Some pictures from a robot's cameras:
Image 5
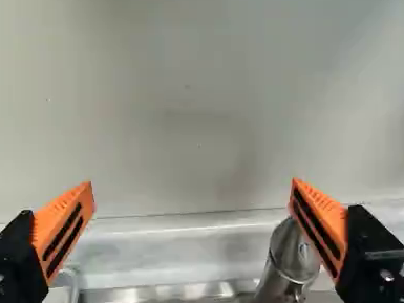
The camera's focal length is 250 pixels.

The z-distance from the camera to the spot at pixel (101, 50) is 0.209 m.
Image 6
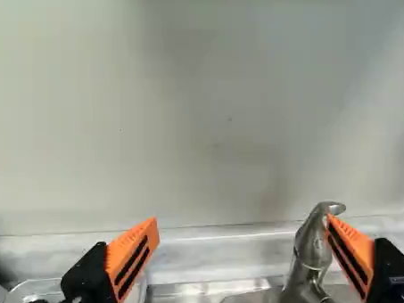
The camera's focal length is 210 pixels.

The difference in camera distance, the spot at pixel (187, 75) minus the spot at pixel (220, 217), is -0.120 m.
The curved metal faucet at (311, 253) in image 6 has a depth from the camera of 0.229 m.
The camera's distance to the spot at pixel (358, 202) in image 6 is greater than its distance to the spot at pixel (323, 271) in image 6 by 0.102 m.
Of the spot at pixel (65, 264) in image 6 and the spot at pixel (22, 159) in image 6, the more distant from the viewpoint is the spot at pixel (65, 264) in image 6.
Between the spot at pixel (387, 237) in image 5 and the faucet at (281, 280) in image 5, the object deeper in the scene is the faucet at (281, 280) in image 5.
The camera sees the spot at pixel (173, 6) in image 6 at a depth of 0.219 m.
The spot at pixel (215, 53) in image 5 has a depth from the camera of 0.224 m.
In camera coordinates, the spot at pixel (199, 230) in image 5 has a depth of 0.369 m.
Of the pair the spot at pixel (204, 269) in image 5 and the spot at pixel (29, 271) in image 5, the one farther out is the spot at pixel (204, 269) in image 5.
